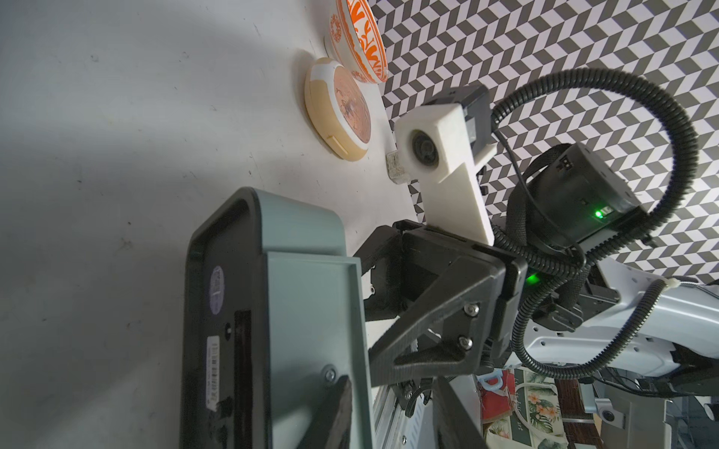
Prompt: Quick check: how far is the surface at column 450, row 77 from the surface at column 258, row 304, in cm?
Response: 60

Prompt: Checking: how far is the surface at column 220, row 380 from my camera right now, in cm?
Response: 10

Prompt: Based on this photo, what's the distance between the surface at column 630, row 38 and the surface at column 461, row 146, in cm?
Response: 57

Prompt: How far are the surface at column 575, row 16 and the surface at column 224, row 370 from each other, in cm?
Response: 68

